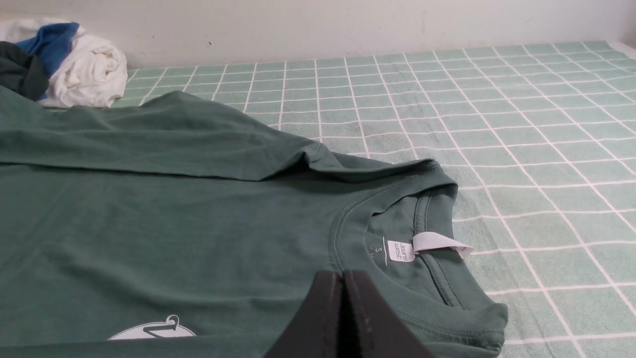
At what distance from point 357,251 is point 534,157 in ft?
0.759

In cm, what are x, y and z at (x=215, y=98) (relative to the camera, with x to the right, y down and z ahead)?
(-16.0, -12.8, 64.7)

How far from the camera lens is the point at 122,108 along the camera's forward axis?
1.987ft

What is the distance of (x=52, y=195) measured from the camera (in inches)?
17.50

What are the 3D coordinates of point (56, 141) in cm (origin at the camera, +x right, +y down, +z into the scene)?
(-30.1, -5.1, 50.4)

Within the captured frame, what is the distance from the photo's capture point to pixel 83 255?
14.56 inches

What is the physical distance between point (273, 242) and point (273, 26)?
0.477m

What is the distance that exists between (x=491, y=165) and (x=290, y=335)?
0.415m

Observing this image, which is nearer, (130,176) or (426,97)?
(130,176)

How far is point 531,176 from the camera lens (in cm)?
43.7

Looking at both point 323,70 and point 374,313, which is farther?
point 323,70

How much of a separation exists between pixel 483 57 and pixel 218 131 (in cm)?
44.9

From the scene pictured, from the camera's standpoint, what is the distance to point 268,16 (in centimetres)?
72.7

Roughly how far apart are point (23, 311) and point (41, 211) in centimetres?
12.8

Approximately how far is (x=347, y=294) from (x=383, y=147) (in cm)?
41.5

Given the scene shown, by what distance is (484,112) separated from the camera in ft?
1.835

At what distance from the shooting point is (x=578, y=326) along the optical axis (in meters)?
0.293

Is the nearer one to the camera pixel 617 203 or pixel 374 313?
pixel 374 313

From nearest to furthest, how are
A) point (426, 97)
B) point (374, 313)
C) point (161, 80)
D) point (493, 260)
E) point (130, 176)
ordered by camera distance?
point (374, 313)
point (493, 260)
point (130, 176)
point (426, 97)
point (161, 80)

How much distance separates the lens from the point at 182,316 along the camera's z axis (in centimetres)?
31.2

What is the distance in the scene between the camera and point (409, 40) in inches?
29.70

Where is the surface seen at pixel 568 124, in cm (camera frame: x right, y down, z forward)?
(27.6, -7.3, 51.9)

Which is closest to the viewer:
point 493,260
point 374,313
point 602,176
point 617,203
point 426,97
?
point 374,313
